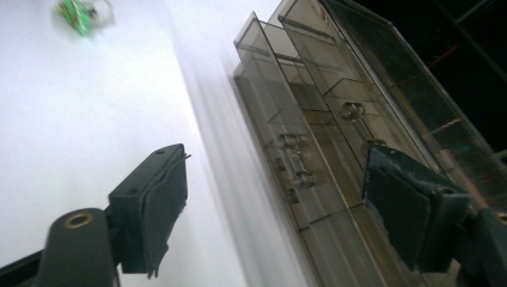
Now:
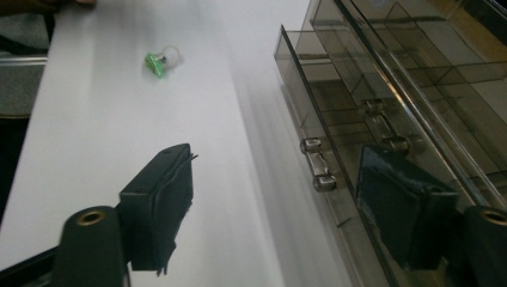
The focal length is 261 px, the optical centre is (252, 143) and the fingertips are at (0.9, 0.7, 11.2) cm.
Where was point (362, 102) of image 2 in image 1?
[345, 104]
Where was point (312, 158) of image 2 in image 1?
[290, 154]
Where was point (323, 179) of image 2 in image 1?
[305, 176]
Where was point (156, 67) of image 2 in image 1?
[79, 20]
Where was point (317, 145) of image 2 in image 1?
[295, 141]
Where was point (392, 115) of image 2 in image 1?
[370, 120]
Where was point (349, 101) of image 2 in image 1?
[310, 103]
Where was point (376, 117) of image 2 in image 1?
[356, 120]
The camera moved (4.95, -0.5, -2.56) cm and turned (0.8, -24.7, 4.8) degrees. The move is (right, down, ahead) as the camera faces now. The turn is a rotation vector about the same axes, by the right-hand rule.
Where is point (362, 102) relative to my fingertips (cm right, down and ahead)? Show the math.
Match in image 1: (345, 104)
Lens distortion: small
Without the rotation = (345, 104) rotated by (-0.8, 24.7, -4.8) degrees = (501, 81)
Shift in x = 501 - 362 = 139 px
Pixels from centre = 501 - 252 = 249 px
Depth = (focal length * move right - pixels from centre * move ahead) / shift = (261 * 4.95 - 249 * (-2.56)) / 139 = (1291.95 - (-637.44)) / 139 = 1929.39 / 139 = 13.9 cm
Right of the camera = (x - centre x) * depth / focal length = (362 - 252) * 13.9 / 261 = 5.9 cm
Down from the camera = (y - centre y) * depth / focal length = (102 - 143) * 13.9 / 261 = -2.2 cm
From the fingertips = (right, down, depth) - fingertips = (5.9, -2.2, 13.9) - (0.9, 0.7, 11.2) = (5.0, -2.9, 2.7) cm
Between the fingers? no
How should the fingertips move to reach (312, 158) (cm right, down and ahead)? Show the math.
Match in image 1: (290, 154)
Lens distortion: small
Without the rotation = (290, 154) rotated by (-0.8, 24.7, -4.8) degrees = (423, 151)
Shift in x = 423 - 312 = 111 px
Pixels from centre = 423 - 252 = 171 px
Depth = (focal length * move right - pixels from centre * move ahead) / shift = (261 * 4.95 - 171 * (-2.56)) / 111 = (1291.95 - (-437.76)) / 111 = 1729.71 / 111 = 15.6 cm
Right of the camera = (x - centre x) * depth / focal length = (312 - 252) * 15.6 / 261 = 3.6 cm
Down from the camera = (y - centre y) * depth / focal length = (158 - 143) * 15.6 / 261 = 0.9 cm
From the fingertips = (right, down, depth) - fingertips = (3.6, 0.9, 15.6) - (0.9, 0.7, 11.2) = (2.7, 0.2, 4.4) cm
Between the fingers? no
